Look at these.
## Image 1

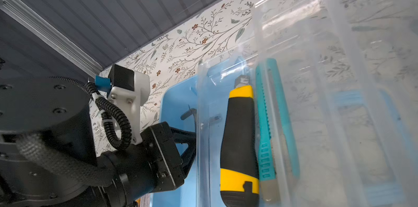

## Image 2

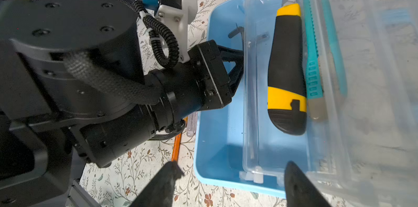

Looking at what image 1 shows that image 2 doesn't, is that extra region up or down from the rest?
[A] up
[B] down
A

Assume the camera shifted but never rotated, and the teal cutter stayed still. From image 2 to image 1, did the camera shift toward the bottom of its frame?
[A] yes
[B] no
B

